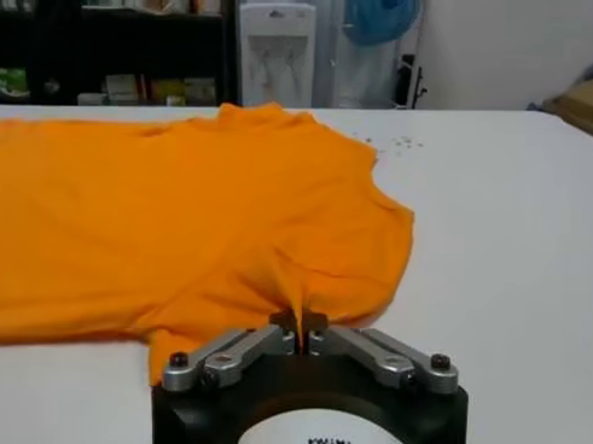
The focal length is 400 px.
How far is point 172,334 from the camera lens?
0.258 metres

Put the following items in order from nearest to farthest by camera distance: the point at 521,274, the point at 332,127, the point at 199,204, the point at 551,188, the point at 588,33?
the point at 521,274
the point at 199,204
the point at 551,188
the point at 332,127
the point at 588,33

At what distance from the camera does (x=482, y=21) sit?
1.935 metres

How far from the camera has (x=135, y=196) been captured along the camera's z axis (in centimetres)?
38.3

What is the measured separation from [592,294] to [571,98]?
82.76 inches

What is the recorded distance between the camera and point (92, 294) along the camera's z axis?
0.911 feet

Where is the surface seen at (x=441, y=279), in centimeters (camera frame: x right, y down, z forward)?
(11.2, 4.5, 31.3)

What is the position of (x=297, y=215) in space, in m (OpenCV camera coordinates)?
(0.000, -0.006, 0.367)

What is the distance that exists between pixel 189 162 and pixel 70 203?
0.427 ft

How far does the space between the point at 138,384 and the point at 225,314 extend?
0.220 ft

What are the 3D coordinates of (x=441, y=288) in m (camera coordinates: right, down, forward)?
(0.109, 0.051, 0.304)

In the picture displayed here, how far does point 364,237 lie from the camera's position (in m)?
0.348

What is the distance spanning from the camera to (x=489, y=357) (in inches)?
9.86

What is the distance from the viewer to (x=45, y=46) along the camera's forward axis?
118.3cm

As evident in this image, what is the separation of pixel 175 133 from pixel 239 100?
4.183ft

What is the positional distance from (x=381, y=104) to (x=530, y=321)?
1.960m

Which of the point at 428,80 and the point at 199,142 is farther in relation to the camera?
the point at 428,80

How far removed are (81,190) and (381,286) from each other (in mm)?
302

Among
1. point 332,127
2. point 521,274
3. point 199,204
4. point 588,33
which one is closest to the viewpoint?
point 521,274

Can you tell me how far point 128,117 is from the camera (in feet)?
2.035

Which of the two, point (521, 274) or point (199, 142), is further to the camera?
point (199, 142)

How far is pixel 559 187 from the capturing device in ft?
1.489

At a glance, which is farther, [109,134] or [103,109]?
[103,109]
